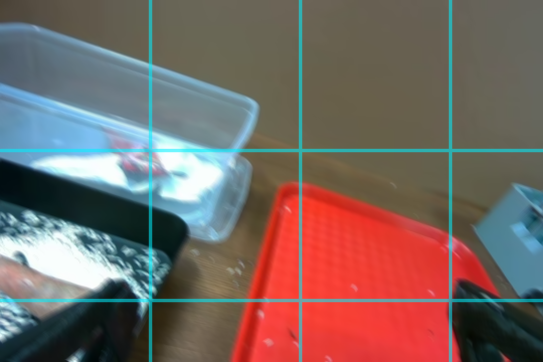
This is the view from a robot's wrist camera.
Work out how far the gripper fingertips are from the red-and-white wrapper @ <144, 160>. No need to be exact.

About 26 cm

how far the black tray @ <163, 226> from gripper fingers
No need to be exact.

About 24 cm

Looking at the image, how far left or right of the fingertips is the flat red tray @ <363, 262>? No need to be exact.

8 cm right

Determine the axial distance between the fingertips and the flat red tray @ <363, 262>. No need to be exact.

About 24 cm

